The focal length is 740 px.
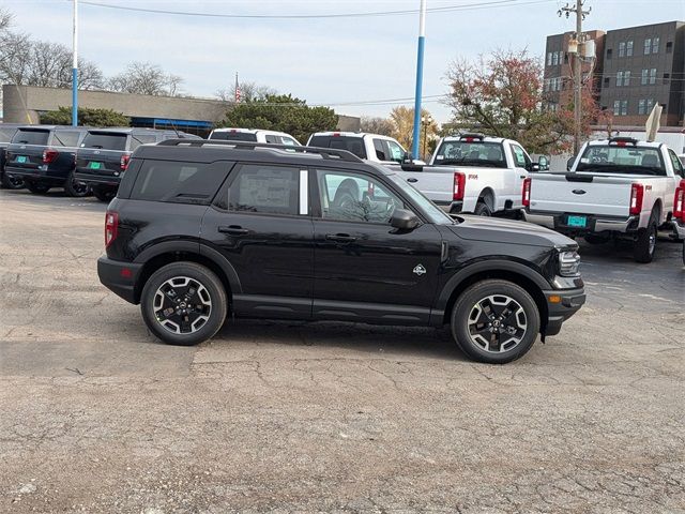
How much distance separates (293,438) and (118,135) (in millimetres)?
16121

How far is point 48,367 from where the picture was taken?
19.8 feet

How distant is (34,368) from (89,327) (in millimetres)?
1480

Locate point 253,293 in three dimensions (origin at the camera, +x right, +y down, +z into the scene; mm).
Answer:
(-813, 336, 6707)

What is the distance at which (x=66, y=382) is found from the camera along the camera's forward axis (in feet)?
18.5

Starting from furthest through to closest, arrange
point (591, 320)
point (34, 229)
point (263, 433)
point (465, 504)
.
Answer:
point (34, 229) > point (591, 320) > point (263, 433) > point (465, 504)

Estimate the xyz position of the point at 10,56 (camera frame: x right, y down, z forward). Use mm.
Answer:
(-26214, -15830, 58125)

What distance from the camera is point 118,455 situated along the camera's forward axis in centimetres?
434

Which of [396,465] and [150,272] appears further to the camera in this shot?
[150,272]

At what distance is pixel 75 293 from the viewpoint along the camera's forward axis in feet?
29.3

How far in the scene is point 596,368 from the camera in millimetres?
6652

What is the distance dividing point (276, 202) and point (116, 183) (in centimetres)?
1333

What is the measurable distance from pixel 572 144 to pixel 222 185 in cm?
3437

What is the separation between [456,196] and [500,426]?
8838 millimetres

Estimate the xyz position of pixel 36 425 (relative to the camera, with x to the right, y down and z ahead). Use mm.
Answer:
(-1973, 1088, 4758)

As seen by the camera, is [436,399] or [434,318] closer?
[436,399]

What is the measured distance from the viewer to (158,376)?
232 inches

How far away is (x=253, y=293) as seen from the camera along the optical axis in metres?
6.71

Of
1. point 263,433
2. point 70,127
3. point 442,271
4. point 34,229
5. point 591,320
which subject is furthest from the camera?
point 70,127

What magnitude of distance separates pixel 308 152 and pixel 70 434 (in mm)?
3542

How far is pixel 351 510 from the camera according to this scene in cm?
380

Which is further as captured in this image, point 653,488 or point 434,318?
point 434,318

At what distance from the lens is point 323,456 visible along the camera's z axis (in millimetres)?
4441
